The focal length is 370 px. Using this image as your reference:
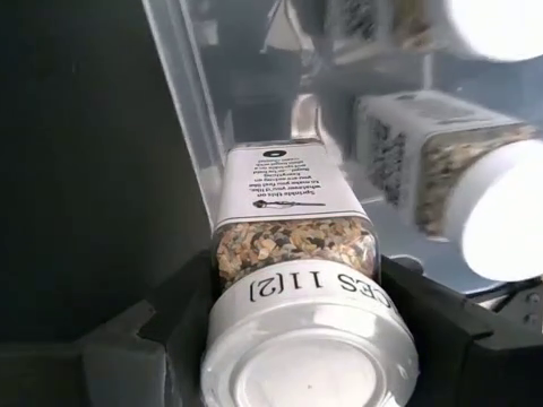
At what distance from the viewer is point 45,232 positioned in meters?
0.219

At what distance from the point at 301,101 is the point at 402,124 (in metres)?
0.065

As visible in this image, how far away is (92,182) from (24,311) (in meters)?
0.113

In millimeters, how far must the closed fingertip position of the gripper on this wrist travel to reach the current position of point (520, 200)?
71

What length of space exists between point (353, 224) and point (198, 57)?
137 mm

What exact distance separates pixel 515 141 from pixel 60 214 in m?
0.228

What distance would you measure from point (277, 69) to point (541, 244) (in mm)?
140

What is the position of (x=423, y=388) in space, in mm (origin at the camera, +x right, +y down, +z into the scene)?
(31, 38, 76)

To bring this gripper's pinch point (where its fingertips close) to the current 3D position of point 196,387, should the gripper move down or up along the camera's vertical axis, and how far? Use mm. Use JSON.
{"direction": "down", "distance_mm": 21}

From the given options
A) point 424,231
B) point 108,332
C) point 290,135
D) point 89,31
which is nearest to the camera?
point 108,332

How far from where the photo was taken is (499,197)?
11.2 cm

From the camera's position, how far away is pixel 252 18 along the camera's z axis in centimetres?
18.2

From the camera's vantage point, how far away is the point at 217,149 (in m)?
0.210

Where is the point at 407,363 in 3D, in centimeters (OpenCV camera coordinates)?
(2.7, 3.2, 7.3)

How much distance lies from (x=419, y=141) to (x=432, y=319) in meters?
0.088

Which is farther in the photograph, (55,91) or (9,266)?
(9,266)

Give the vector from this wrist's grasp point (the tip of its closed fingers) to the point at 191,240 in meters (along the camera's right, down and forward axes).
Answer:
(-0.058, 0.004, 0.124)

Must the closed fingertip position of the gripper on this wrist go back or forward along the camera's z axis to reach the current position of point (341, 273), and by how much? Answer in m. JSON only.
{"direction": "back", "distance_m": 0.033}

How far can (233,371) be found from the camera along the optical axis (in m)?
0.070

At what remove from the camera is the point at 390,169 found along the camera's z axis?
16.7 centimetres

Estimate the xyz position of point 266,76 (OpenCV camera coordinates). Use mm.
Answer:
(-3, -67, 195)

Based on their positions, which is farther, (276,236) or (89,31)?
(89,31)

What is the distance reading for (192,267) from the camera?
0.092 m

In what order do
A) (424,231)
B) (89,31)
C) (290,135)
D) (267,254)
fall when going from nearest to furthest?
(267,254) → (424,231) → (89,31) → (290,135)

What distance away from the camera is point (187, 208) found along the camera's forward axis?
0.224 m

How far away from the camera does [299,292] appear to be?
2.74 inches
